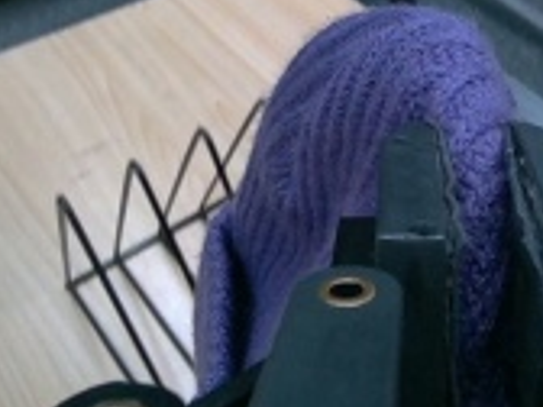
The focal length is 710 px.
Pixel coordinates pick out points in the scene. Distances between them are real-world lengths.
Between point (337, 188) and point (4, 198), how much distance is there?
43.4 cm

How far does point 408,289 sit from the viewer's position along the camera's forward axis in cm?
7.8

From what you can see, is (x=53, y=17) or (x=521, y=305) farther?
(x=53, y=17)

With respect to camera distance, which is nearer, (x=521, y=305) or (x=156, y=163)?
(x=521, y=305)

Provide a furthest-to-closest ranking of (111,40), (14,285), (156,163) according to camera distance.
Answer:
(111,40)
(156,163)
(14,285)

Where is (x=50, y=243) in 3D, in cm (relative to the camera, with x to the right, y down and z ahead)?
(-14.2, 2.5, 50.7)

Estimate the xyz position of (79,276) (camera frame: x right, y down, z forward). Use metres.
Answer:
(-0.119, 0.045, 0.488)

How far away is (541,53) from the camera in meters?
1.482

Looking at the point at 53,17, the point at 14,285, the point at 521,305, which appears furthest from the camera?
the point at 53,17

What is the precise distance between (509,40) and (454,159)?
154.8 centimetres

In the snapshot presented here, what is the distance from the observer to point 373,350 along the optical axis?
0.062m

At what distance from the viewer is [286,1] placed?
0.665 m

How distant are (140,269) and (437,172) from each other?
41.3 centimetres

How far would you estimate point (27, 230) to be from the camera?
1.688ft

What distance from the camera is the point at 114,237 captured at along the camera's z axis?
19.95 inches

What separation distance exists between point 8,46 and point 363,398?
165.4 cm

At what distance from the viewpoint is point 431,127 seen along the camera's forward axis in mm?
107

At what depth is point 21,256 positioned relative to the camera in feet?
1.647

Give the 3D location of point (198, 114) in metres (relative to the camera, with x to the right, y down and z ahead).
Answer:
(-0.055, -0.071, 0.575)

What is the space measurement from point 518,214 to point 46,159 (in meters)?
0.505

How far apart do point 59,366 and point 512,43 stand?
1.331 meters

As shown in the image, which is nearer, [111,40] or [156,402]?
[156,402]

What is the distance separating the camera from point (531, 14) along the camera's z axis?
1563 mm
